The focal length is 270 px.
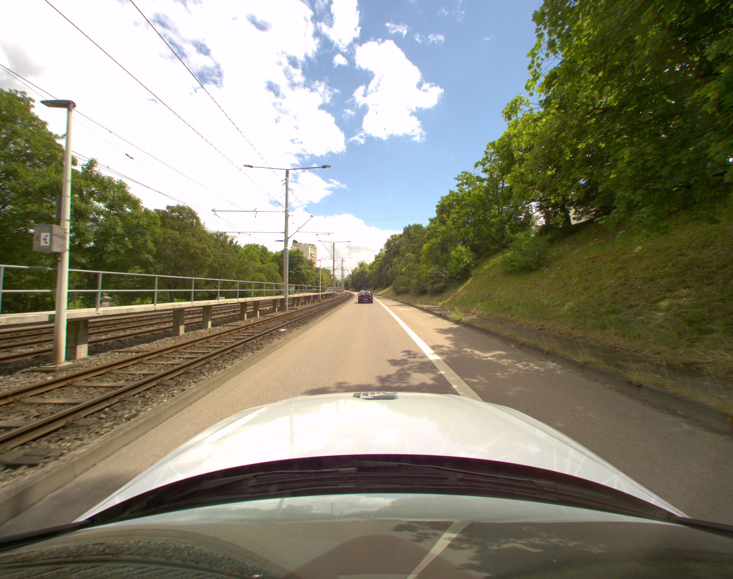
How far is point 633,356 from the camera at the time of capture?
5.24m

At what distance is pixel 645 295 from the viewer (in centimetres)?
712

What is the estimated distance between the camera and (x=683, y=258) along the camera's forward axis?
7.44m

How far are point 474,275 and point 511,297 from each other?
10260 mm

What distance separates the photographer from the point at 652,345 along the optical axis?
17.7 ft

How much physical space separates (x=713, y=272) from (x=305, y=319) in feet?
48.0

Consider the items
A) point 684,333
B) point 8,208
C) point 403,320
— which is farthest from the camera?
point 8,208

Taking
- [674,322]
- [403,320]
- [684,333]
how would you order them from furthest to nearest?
[403,320] → [674,322] → [684,333]

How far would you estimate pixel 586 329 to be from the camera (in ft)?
23.9

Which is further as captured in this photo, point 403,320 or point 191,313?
point 191,313

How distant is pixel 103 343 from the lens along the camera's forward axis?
8.06 m

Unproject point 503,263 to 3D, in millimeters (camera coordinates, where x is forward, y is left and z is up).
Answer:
(16837, -8099, 1500)

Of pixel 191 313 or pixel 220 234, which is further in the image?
pixel 220 234

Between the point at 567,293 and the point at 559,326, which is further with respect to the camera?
the point at 567,293

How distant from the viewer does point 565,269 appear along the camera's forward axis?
11.9 meters

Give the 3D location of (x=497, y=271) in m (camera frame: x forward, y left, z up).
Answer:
(18.94, -8.70, 1.10)

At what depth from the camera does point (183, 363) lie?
19.7 ft

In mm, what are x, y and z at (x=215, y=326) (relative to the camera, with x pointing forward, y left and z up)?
(12330, 7028, -1696)

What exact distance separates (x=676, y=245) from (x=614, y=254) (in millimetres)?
2012

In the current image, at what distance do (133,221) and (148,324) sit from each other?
11.1 meters

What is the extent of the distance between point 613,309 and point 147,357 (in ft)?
38.4

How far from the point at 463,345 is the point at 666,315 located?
437cm

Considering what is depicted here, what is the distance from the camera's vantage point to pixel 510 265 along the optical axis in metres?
16.3
